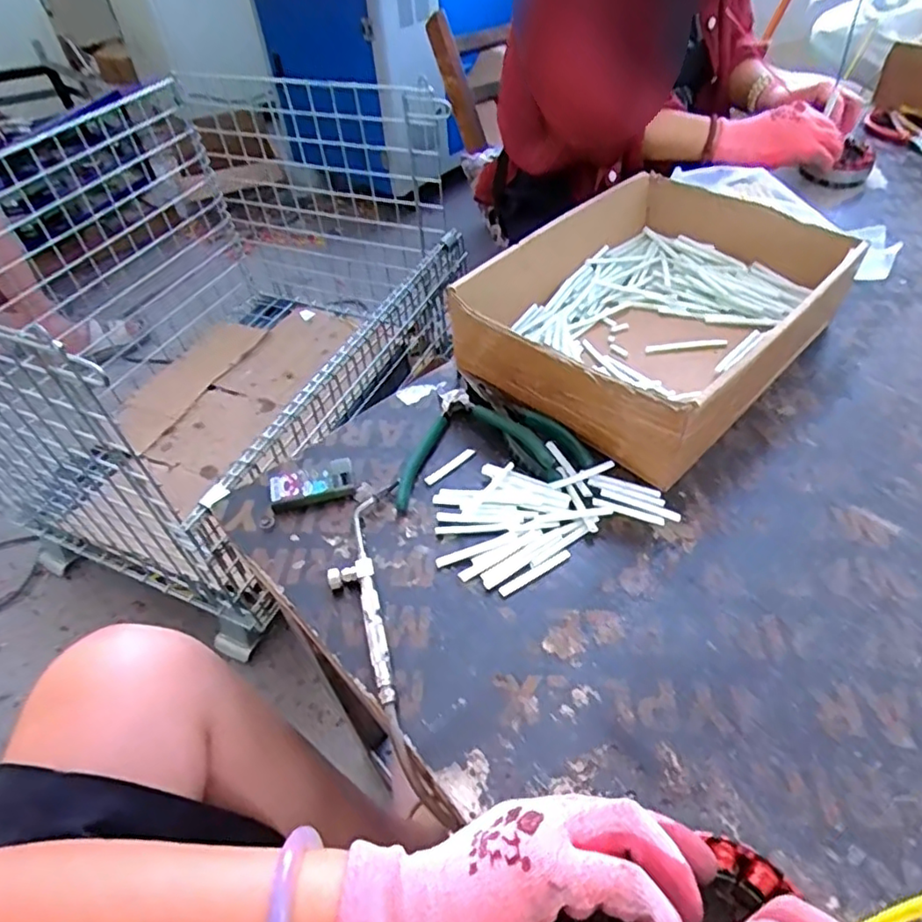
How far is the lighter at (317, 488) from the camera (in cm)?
49.9
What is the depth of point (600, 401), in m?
0.530
